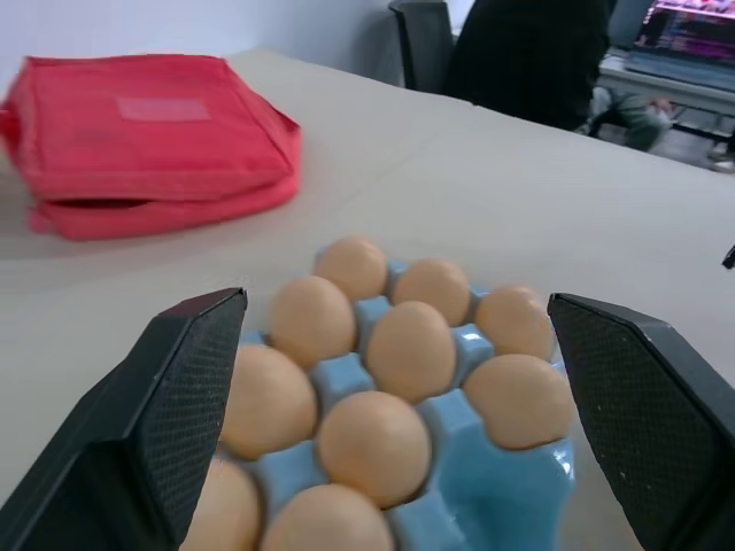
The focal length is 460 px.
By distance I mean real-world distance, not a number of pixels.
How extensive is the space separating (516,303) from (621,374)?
165 mm

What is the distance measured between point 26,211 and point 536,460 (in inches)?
15.17

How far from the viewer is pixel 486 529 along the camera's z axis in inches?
6.66

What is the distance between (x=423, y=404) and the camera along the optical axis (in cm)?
18.2

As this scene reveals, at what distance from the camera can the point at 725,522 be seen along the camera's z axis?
56mm

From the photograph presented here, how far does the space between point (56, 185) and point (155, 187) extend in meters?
0.058

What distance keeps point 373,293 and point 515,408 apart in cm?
10.0

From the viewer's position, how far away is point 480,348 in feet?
0.697

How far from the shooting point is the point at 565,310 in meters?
0.097

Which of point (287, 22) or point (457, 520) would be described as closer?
point (457, 520)

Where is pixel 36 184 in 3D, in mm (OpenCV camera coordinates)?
(-208, -58, 282)

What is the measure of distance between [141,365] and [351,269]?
192mm

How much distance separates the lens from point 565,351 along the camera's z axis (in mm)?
96

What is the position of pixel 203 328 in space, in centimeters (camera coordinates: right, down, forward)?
(-2.8, 0.9, 7.8)

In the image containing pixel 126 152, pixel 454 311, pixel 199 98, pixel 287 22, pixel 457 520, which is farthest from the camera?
pixel 287 22

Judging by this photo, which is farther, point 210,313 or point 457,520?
point 457,520

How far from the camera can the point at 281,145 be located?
0.379 m

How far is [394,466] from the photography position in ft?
0.499

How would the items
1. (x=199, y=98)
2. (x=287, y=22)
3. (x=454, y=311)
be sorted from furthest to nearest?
(x=287, y=22)
(x=199, y=98)
(x=454, y=311)

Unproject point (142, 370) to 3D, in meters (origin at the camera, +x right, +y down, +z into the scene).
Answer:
(-0.032, 0.014, 0.065)

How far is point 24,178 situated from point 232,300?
0.275 meters

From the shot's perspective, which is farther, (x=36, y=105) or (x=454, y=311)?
(x=36, y=105)

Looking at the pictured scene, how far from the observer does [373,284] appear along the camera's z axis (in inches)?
9.91
